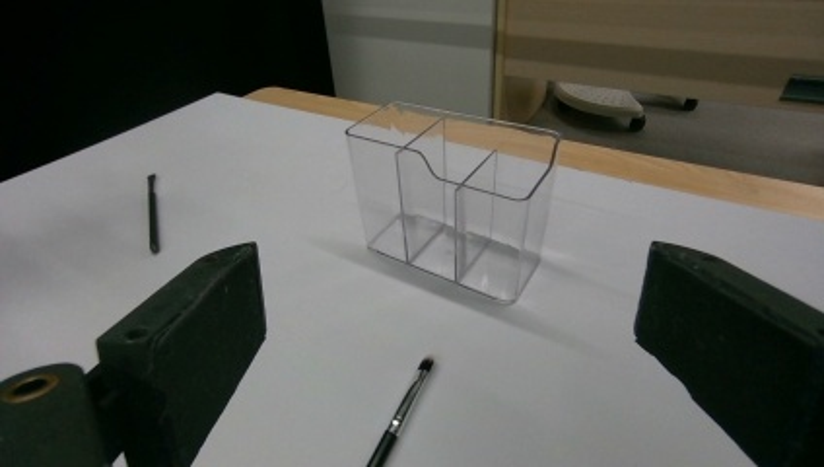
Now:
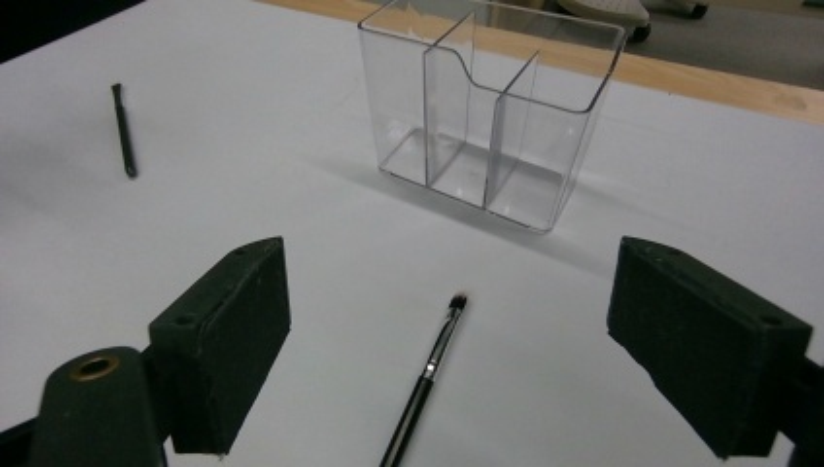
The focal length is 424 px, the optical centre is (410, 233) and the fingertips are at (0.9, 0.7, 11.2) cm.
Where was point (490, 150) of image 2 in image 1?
[455, 232]
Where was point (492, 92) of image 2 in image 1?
[451, 184]
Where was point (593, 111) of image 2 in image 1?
[534, 199]
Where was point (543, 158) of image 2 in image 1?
[511, 238]
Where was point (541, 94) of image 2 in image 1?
[496, 184]
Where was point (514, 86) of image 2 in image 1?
[471, 179]
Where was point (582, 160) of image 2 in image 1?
[540, 240]
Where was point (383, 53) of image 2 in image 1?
[366, 153]
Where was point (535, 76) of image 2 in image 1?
[496, 169]
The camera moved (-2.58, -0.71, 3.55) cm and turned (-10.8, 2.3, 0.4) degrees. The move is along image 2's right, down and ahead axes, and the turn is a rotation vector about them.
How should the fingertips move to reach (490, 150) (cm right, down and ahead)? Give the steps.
Same point in image 1: (455, 232)
Lens distortion: small
With the camera's turn undone = (455, 232) rotated by (10.8, -2.3, -0.4) degrees = (438, 151)
Parallax in x = 438 − 490 = -52 px
Pixels from centre = 438 − 410 = 28 px
Depth = (focal length × move right − pixels from centre × move ahead) / parallax = (424 × (-2.58) − 28 × 3.55) / (-52) = (-1093.92 − 99.4) / (-52) = -1193.32 / (-52) = 22.9 cm
Right of the camera = (x − centre x) × depth / focal length = (490 − 410) × 22.9 / 424 = 4.3 cm
Down from the camera = (y − centre y) × depth / focal length = (150 − 233) × 22.9 / 424 = -4.5 cm
Offset = (right, down, depth) − fingertips = (4.3, -4.5, 22.9) − (0.9, 0.7, 11.2) = (3.4, -5.2, 11.7) cm
Between the fingers? no
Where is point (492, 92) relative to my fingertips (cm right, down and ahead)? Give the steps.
Same point in image 1: (451, 184)
Lens distortion: small
With the camera's turn undone = (451, 184) rotated by (10.8, -2.3, -0.4) degrees = (435, 100)
Parallax in x = 435 − 492 = -57 px
Pixels from centre = 435 − 410 = 25 px
Depth = (focal length × move right − pixels from centre × move ahead) / parallax = (424 × (-2.58) − 25 × 3.55) / (-57) = (-1093.92 − 88.75) / (-57) = -1182.67 / (-57) = 20.7 cm
Right of the camera = (x − centre x) × depth / focal length = (492 − 410) × 20.7 / 424 = 4.0 cm
Down from the camera = (y − centre y) × depth / focal length = (92 − 233) × 20.7 / 424 = -6.9 cm
Offset = (right, down, depth) − fingertips = (4.0, -6.9, 20.7) − (0.9, 0.7, 11.2) = (3.1, -7.6, 9.5) cm
Between the fingers? no
